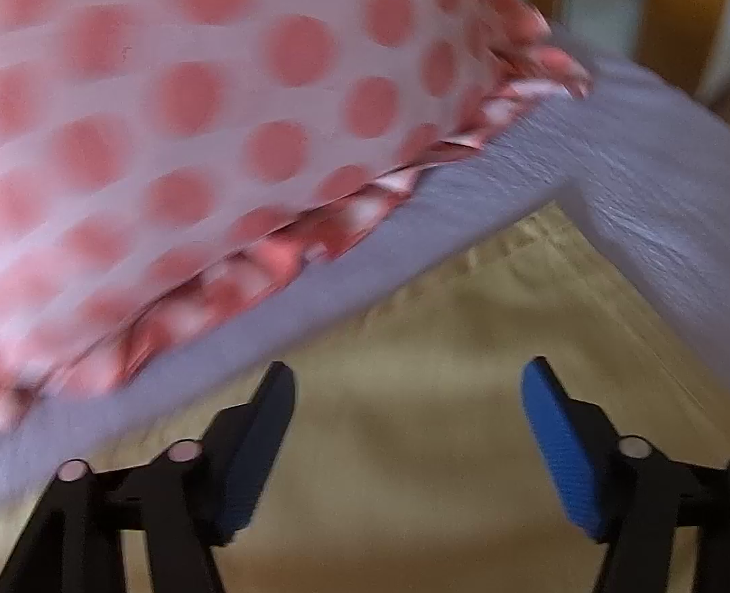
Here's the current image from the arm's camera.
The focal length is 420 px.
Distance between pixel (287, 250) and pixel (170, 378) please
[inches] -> 3.6 inches
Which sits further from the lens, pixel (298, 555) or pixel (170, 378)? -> pixel (170, 378)
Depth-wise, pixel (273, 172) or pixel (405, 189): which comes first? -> pixel (273, 172)
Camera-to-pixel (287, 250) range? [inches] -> 8.3 inches
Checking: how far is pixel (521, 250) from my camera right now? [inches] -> 7.4 inches
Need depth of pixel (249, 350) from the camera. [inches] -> 7.7 inches
